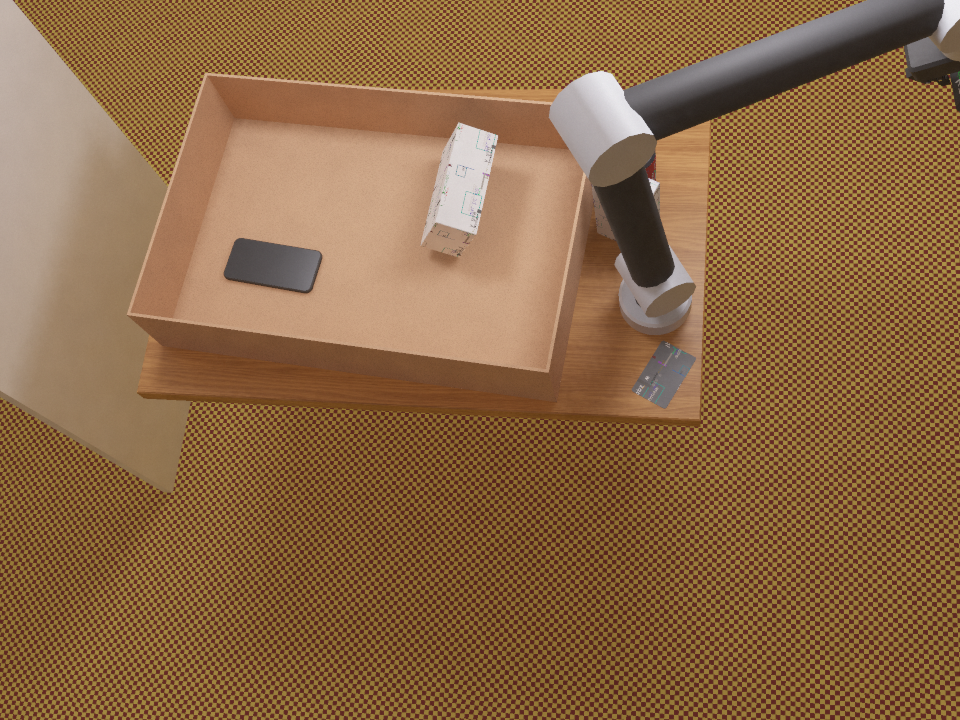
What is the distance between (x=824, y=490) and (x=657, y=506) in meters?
0.307

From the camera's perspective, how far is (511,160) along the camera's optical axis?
1685 mm

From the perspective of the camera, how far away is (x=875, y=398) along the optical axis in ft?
6.929

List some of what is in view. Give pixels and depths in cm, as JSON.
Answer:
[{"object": "phone", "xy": [273, 265], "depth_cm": 167.5}]

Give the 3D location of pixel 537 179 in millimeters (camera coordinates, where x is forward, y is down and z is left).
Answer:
(1667, -270, -86)

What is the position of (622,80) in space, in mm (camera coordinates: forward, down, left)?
(2444, -612, -312)

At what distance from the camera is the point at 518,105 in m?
1.591

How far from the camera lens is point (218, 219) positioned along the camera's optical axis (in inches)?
68.05

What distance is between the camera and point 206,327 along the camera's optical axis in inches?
60.59

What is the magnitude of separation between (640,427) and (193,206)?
95.2 centimetres

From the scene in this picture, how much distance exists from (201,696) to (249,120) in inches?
42.54

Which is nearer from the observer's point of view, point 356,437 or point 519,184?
point 519,184

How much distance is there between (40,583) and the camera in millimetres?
2238

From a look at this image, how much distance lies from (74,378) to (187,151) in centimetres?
47.8

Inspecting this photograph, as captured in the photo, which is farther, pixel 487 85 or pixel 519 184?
pixel 487 85

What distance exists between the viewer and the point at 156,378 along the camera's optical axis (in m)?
1.651

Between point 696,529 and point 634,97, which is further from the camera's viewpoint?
point 696,529

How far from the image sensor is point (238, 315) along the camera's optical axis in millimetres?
1664
